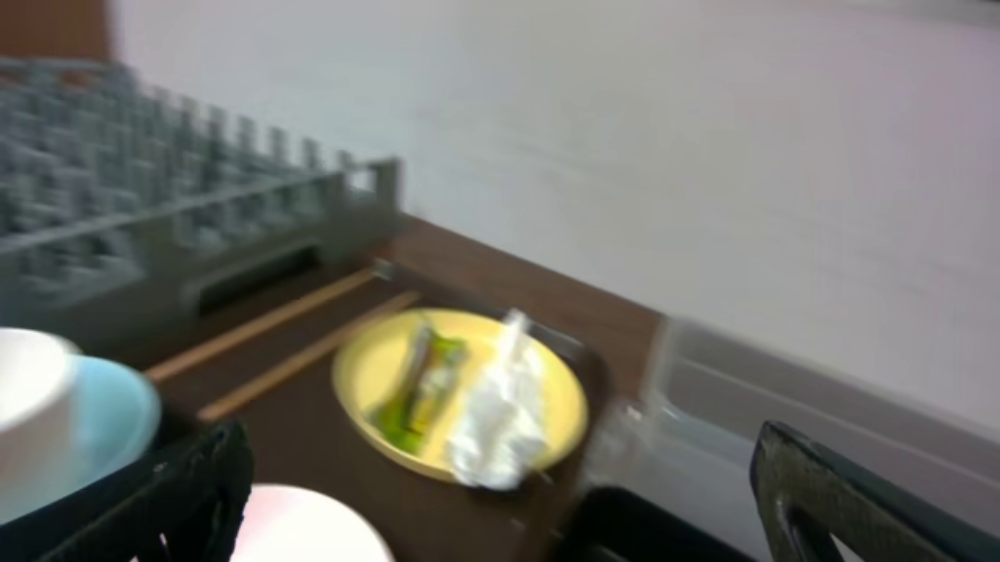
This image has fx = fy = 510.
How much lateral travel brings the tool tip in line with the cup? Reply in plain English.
20 cm to the left, roughly.
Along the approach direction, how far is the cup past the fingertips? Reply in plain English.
It's 11 cm.
